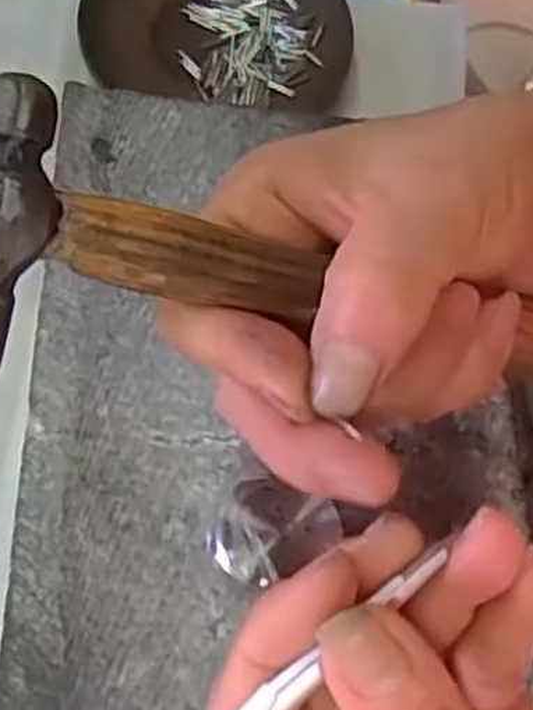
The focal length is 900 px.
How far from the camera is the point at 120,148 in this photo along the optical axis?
0.305m

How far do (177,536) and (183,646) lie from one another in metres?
0.029

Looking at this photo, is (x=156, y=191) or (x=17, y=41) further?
(x=17, y=41)

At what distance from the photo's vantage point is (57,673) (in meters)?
0.248

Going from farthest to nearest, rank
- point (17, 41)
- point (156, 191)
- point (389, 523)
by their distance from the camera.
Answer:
point (17, 41), point (156, 191), point (389, 523)

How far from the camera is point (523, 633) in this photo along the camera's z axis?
0.204m

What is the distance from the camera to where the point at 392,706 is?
0.182 metres

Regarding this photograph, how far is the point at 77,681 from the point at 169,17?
0.280 metres

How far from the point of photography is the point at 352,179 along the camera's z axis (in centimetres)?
21.2

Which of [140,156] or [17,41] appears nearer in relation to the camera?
[140,156]

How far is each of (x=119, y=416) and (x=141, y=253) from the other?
9.3 centimetres

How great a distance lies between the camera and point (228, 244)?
0.201m

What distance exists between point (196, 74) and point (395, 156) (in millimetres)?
198

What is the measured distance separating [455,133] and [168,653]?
0.157 metres

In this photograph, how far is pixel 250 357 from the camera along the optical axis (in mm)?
196

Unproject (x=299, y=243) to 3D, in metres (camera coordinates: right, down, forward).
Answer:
(0.008, -0.027, 0.217)

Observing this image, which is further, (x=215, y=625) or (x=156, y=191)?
(x=156, y=191)

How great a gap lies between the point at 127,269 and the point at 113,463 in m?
0.094

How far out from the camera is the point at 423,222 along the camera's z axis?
193 mm

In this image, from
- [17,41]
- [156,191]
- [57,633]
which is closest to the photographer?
[57,633]

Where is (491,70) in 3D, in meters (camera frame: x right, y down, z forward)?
(0.272, -0.347, 1.101)

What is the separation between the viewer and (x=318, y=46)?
1.294ft

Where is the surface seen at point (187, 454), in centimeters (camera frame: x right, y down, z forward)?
(-2.4, 2.9, 27.4)
